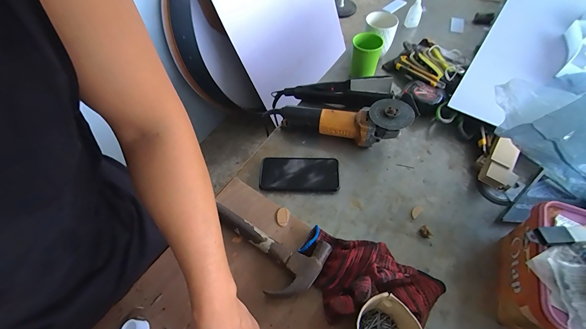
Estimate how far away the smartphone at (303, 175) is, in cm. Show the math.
Edge pixels: (260, 174), (338, 175)
Actual span across the view ≈ 16.9 cm
Span in the image = √((338 - 260)² + (175 - 174)²) = 78 px
Focal length ≈ 280 px
Depth = focal length × actual span / span in the image = 280 × 16.9 / 78 = 60.7 cm
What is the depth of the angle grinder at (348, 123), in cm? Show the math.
Edge pixels: (263, 115), (408, 104)
Actual span across the view ≈ 32.7 cm
Span in the image = √((408 - 263)² + (115 - 104)²) = 145 px
Depth = focal length × actual span / span in the image = 280 × 32.7 / 145 = 63.1 cm
